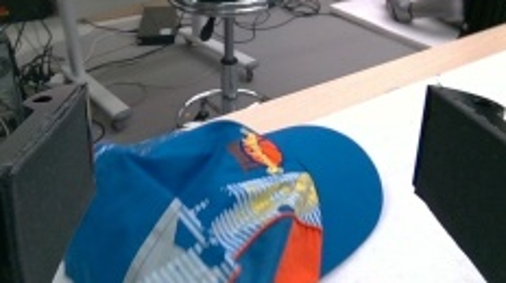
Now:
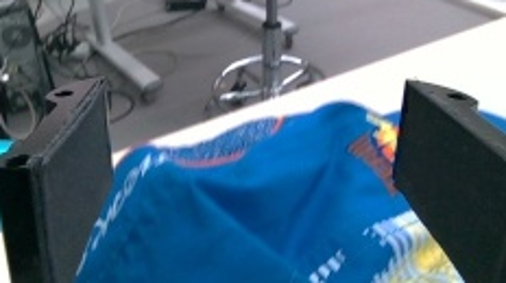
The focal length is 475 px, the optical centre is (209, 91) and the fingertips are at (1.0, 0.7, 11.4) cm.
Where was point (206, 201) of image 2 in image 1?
[131, 164]
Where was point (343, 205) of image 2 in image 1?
[214, 176]
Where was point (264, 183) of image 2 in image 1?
[165, 158]
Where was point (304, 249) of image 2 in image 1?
[189, 197]
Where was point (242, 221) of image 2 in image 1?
[152, 176]
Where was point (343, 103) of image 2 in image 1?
[227, 122]
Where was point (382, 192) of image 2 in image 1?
[238, 170]
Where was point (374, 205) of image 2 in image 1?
[232, 176]
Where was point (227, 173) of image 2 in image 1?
[145, 153]
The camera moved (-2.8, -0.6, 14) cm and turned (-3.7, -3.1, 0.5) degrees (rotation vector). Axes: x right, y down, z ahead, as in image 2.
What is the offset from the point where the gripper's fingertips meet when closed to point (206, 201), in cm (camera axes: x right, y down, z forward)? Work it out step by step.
Match in image 1: (131, 164)
Lens distortion: small
Corrected for the turn = (131, 164) rotated by (3.7, 3.1, -0.5) degrees = (158, 133)
Parallax in y = 133 - 201 = -68 px
Pixels from centre = 133 - 91 = 42 px
Depth = (focal length * move down - pixels from centre * move ahead) / parallax = (475 * (-0.6) - 42 * 14) / (-68) = (-285 - 588) / (-68) = -873 / (-68) = 12.8 cm
Right of the camera = (x - centre x) * depth / focal length = (206 - 209) * 12.8 / 475 = -0.1 cm
Down from the camera = (y - centre y) * depth / focal length = (201 - 91) * 12.8 / 475 = 3.0 cm
From the fingertips = (right, down, depth) - fingertips = (-0.1, 3.0, 12.8) - (1.0, 0.7, 11.4) = (-1.1, 2.3, 1.4) cm
Would the fingertips close on that exact spot? no
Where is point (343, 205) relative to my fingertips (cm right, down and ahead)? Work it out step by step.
Match in image 1: (214, 176)
Lens distortion: small
Corrected for the turn = (214, 176) rotated by (3.7, 3.1, -0.5) degrees = (240, 145)
Parallax in x = 240 - 343 = -103 px
Pixels from centre = 240 - 209 = 31 px
Depth = (focal length * move right - pixels from centre * move ahead) / parallax = (475 * (-2.8) - 31 * 14) / (-103) = (-1330 - 434) / (-103) = -1764 / (-103) = 17.1 cm
Right of the camera = (x - centre x) * depth / focal length = (343 - 209) * 17.1 / 475 = 4.8 cm
Down from the camera = (y - centre y) * depth / focal length = (205 - 91) * 17.1 / 475 = 4.1 cm
From the fingertips = (right, down, depth) - fingertips = (4.8, 4.1, 17.1) - (1.0, 0.7, 11.4) = (3.8, 3.4, 5.7) cm
Would the fingertips close on that exact spot? no
